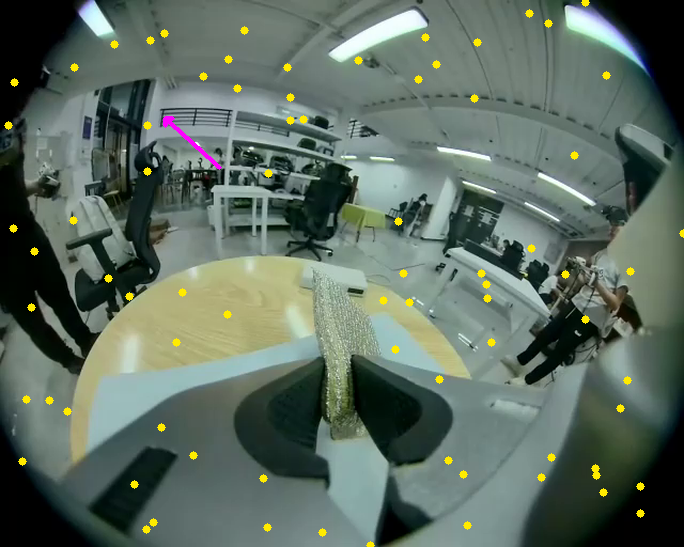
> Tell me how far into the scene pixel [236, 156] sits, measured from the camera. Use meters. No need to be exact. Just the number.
1.9
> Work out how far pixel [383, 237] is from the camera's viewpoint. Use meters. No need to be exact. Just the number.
4.4
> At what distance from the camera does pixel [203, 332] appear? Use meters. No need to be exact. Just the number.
0.2
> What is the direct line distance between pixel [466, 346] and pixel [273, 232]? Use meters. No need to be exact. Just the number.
3.3
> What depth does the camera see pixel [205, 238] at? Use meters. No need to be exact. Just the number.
2.1
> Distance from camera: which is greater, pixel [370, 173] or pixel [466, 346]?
pixel [370, 173]
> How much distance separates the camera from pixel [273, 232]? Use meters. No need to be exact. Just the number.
2.8
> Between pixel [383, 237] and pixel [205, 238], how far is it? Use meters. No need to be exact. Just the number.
4.1
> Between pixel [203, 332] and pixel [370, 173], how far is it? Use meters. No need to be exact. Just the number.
7.8
